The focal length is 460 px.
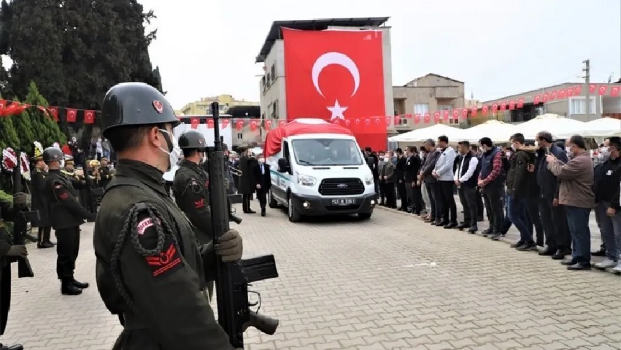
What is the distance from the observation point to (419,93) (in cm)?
4834

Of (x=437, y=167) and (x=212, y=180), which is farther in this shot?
(x=437, y=167)

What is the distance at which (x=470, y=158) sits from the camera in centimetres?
988

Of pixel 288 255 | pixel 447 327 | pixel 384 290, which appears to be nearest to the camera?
pixel 447 327

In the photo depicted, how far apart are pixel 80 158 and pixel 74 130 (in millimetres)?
5330

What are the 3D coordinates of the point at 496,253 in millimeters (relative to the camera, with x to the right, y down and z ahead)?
(3166, 1342, 7879)

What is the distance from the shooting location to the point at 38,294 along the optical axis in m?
6.55

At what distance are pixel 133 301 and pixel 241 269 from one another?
514 millimetres

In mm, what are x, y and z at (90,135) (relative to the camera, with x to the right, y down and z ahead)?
(-14636, -2641, 30781)

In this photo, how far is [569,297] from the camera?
544cm

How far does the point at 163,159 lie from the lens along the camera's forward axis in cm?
209

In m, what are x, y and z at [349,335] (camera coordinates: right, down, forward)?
(0.38, 1.56, 4.50)

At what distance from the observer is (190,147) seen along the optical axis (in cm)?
452

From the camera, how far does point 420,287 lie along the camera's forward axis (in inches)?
240

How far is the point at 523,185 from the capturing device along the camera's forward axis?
313 inches

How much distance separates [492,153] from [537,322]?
503cm

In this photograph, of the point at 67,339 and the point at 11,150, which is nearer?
the point at 67,339

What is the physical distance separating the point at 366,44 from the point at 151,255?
28554 mm

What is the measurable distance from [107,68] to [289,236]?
2543 centimetres

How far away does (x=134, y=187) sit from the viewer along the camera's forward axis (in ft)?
6.17

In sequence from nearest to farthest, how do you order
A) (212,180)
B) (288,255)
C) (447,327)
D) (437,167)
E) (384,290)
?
(212,180) < (447,327) < (384,290) < (288,255) < (437,167)

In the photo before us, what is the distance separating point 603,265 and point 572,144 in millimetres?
1761

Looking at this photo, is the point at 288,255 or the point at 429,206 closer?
the point at 288,255
